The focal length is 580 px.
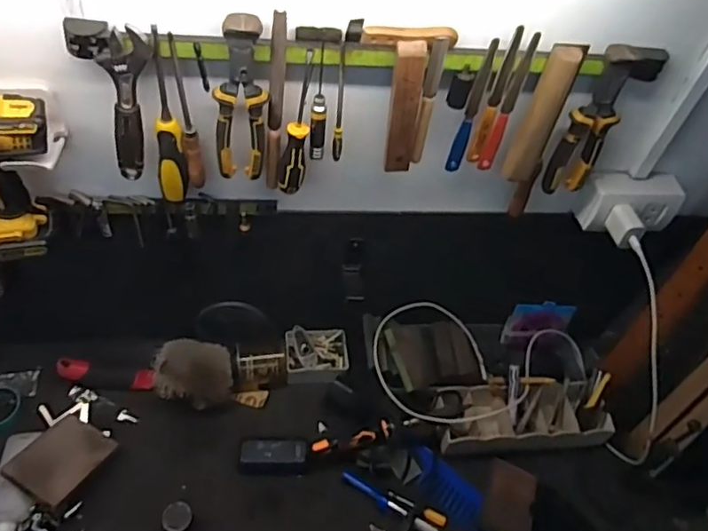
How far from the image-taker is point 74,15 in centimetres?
54.1

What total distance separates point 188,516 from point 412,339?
0.43m

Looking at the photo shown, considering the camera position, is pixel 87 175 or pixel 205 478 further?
pixel 205 478

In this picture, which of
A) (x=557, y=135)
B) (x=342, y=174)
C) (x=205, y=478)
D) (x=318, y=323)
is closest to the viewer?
(x=557, y=135)

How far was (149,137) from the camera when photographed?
0.64m

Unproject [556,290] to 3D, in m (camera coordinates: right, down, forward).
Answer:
(0.361, 0.038, 1.065)

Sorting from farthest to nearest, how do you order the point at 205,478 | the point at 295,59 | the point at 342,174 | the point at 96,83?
the point at 205,478, the point at 342,174, the point at 96,83, the point at 295,59

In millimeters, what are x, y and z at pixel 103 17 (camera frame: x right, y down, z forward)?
(-255, -252, 548)

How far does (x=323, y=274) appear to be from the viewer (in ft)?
3.25

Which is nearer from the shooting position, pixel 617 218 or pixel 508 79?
pixel 508 79

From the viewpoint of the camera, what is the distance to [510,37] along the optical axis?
0.59 meters

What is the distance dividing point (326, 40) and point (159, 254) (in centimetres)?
42.3

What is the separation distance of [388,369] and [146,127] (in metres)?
0.53

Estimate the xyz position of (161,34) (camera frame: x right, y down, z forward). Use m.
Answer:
(-0.191, -0.230, 0.540)

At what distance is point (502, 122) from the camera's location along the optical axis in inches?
26.68

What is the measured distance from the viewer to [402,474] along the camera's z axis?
91.1cm

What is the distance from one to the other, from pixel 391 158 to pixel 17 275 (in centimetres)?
70.5

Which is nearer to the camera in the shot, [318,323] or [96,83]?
[96,83]

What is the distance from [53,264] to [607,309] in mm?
963

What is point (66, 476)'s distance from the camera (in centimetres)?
83.5

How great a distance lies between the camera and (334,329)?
102.1 centimetres

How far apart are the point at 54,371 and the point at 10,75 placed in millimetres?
536

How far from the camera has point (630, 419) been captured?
37.79 inches
